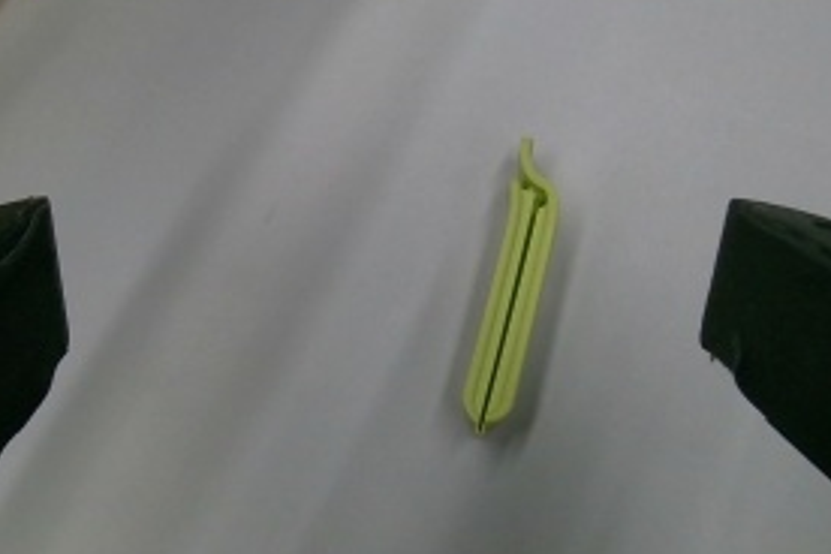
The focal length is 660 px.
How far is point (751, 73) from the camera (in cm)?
16.0
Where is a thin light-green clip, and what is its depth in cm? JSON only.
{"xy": [534, 197], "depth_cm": 14.9}
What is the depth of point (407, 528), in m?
0.137
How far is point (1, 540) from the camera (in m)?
0.152
